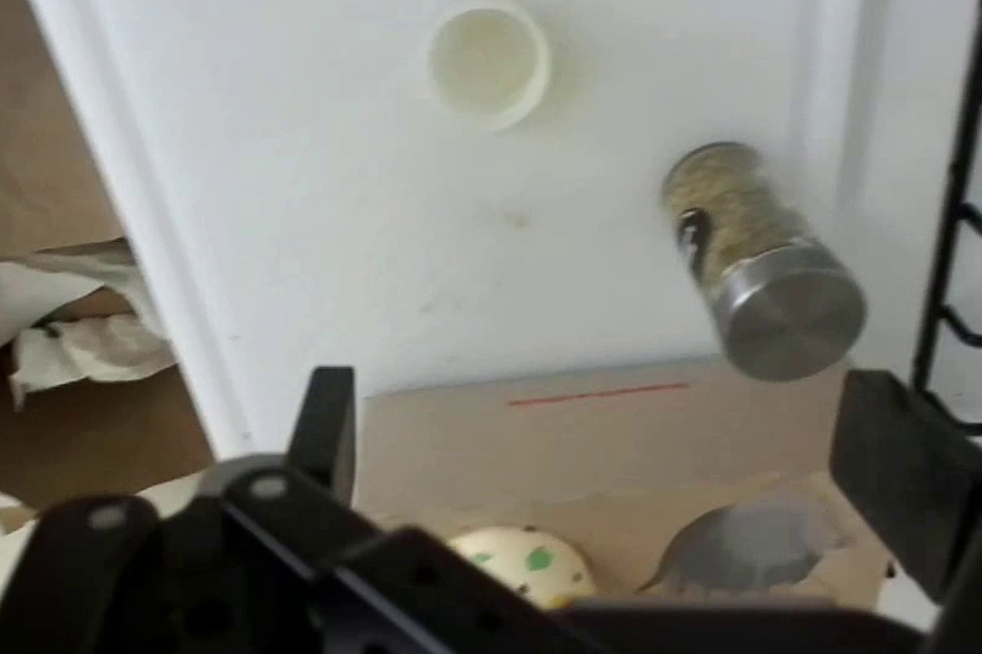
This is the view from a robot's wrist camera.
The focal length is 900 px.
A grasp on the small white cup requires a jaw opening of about 4.5 cm.
